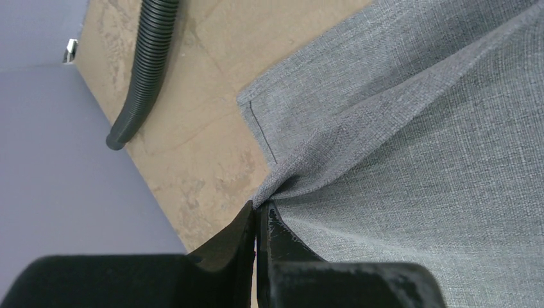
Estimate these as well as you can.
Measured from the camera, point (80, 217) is 351 millimeters away.
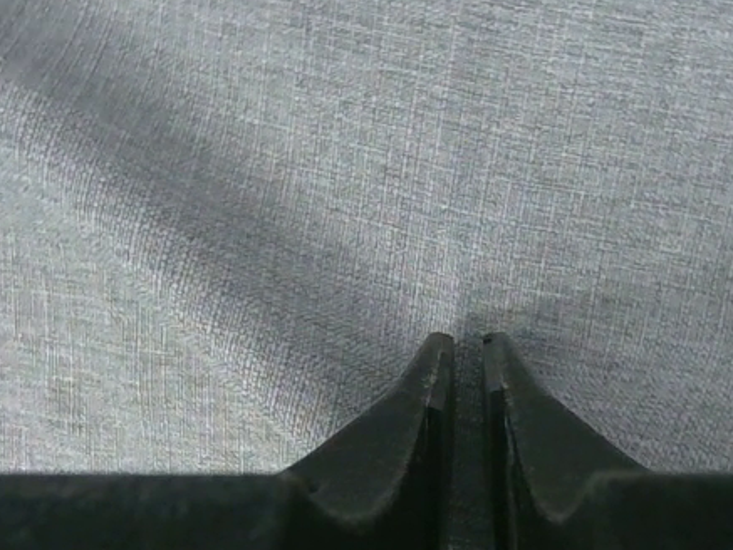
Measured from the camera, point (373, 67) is 151 millimeters away.
